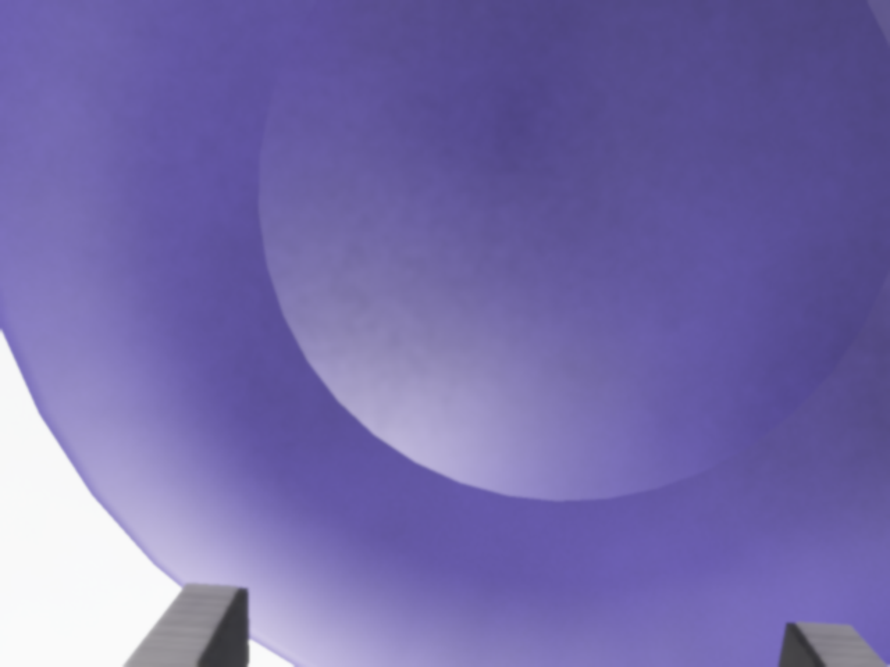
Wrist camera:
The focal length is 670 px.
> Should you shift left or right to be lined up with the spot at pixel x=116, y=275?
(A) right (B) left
B
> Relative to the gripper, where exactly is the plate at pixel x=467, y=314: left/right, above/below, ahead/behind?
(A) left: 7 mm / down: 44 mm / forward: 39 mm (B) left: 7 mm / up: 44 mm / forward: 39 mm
B
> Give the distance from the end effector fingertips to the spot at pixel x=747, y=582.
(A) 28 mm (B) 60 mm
B
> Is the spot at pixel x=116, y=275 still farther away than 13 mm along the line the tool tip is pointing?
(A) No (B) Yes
B
